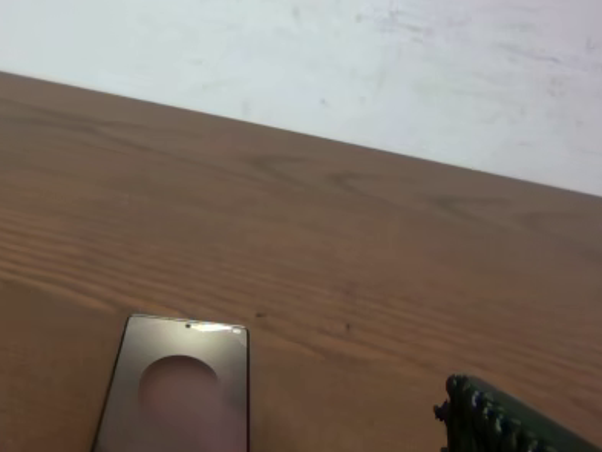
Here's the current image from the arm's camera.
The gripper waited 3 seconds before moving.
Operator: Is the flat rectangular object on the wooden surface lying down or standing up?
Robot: Lying down
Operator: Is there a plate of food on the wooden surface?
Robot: No
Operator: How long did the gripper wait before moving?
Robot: 3 seconds
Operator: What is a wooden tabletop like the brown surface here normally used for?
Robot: It is normally used for resting things on.
Operator: Camera-wise, the spot at [405, 97] or the spot at [88, 396], which is closer?
Robot: The spot at [88, 396] is nearer the lens.
Operator: the pale wall at [351, 26] or the spot at [17, 169] nearer to camera
Robot: Going with the spot at [17, 169].
